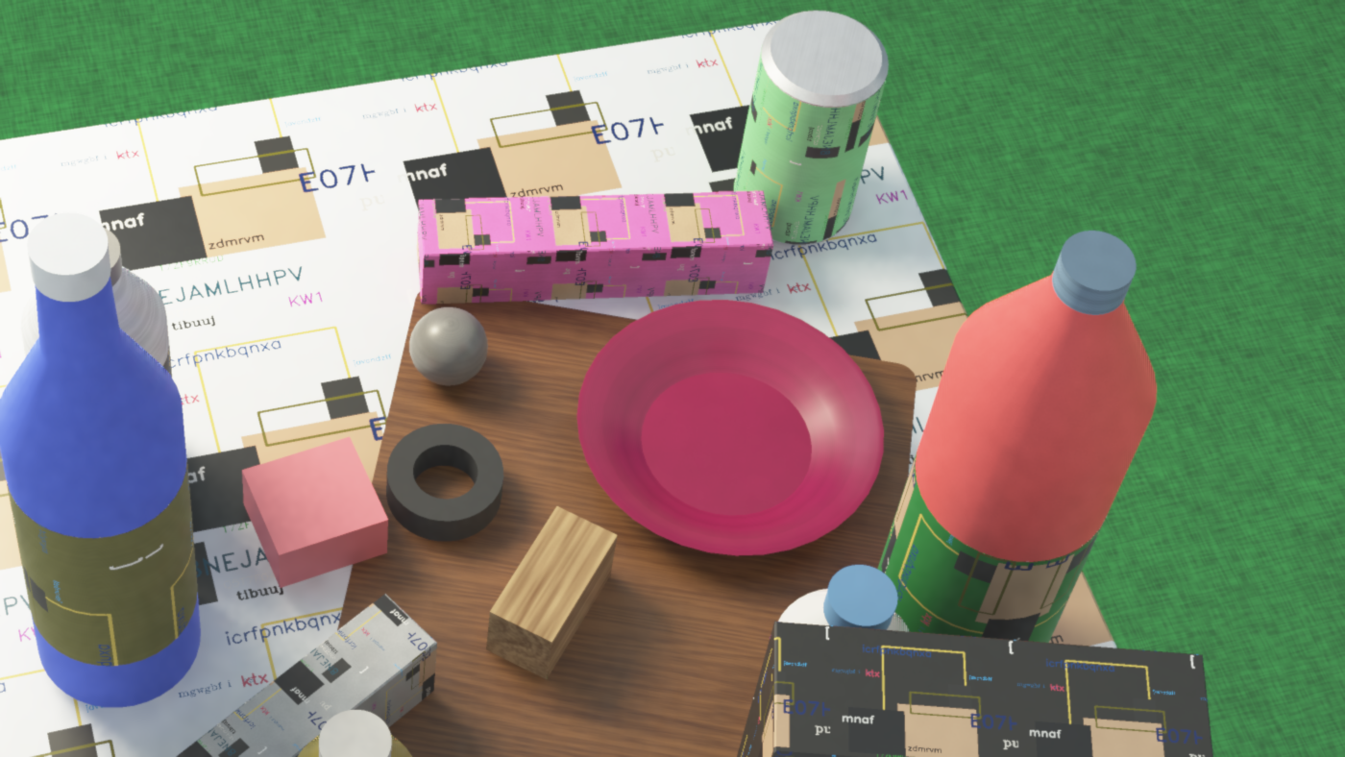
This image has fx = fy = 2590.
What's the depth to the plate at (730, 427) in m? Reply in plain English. The plate at (730, 427) sits about 1.33m away.
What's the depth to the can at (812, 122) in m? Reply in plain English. The can at (812, 122) sits about 1.32m away.
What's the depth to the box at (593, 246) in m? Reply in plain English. The box at (593, 246) sits about 1.34m away.
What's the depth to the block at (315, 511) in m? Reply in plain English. The block at (315, 511) sits about 1.24m away.
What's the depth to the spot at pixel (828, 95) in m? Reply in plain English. The spot at pixel (828, 95) sits about 1.31m away.
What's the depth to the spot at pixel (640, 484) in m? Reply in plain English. The spot at pixel (640, 484) sits about 1.29m away.
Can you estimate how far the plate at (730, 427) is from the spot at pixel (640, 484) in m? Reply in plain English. It's about 0.06m.
